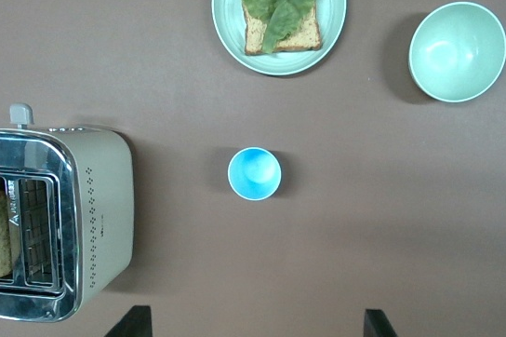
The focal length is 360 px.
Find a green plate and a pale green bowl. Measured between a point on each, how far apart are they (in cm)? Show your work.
Green plate: at (227, 11), depth ≈ 54.4 cm
Pale green bowl: at (459, 44), depth ≈ 53.8 cm
Offset across the image ≈ 35.3 cm
Depth offset = 54.4 − 53.8 = 0.6 cm
Total distance = √(offset across the image² + depth offset²) = √(35.3² + 0.6²) = 35.3 cm
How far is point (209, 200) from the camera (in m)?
0.615
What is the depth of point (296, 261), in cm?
62.9
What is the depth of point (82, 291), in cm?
47.2
